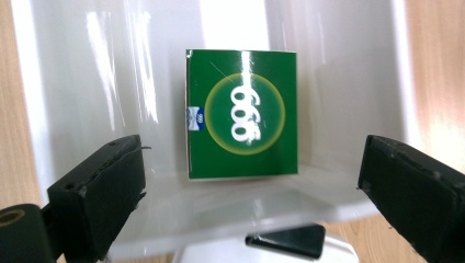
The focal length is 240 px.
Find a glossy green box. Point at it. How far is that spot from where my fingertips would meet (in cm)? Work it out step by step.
Where the fingertips would meet: pixel (250, 149), depth ≈ 11.2 cm
Glossy green box: pixel (241, 94), depth ≈ 15.6 cm
Ahead = object depth - fingertip depth = 15.6 - 11.2 = 4.4 cm
Right of the fingertips ≈ -0.2 cm
Down from the fingertips ≈ -3.3 cm
Straight-line distance = √(ahead² + right² + down²) = √(4.4² + (-0.2)² + (-3.3)²) = 5.5 cm
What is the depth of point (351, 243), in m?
0.257
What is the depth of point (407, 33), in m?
0.263
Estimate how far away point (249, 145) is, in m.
0.159
